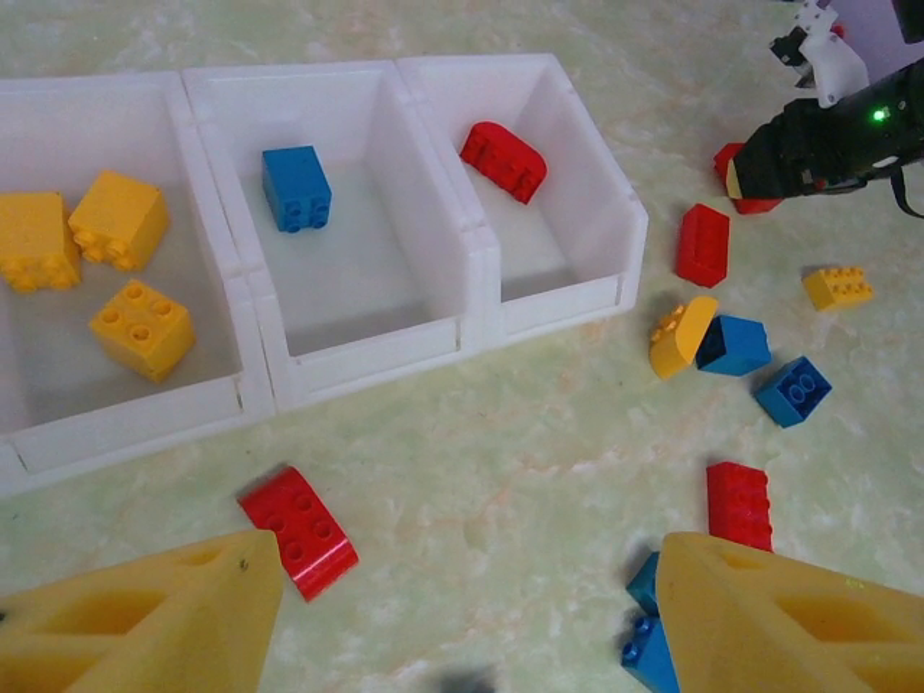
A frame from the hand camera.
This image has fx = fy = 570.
**To aim at the red lego at (x=315, y=549), where should the TCP go, across and up or down?**
left 3.0 inches and down 5.9 inches

**how far forward must the claw go to be level with the blue lego at (x=296, y=188)**
10.7 inches

**For alignment with the orange lego at (x=39, y=259), is a rightward move of the end effector required? (yes/no)**
no

**Along the tool's pointing axis, how far past the tip is the orange lego at (x=39, y=259)?**
7.7 inches

**How far forward of the tool tip is the red lego at (x=315, y=549), along the tool axis?**
4.8 inches

**How far do I need to slide sideways to line up with the blue lego at (x=296, y=188)?**
left 4.1 inches

